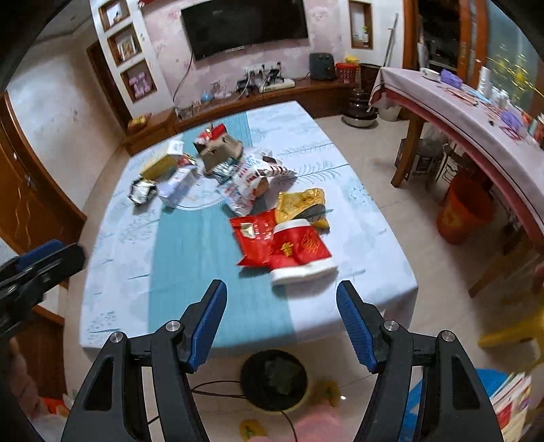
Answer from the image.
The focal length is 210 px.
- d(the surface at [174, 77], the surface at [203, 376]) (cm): 258.0
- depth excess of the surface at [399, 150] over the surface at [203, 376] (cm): 55.3
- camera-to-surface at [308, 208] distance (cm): 32.7
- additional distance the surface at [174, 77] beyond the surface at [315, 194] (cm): 120.3
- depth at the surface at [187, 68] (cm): 151.1
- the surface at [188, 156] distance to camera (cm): 48.4
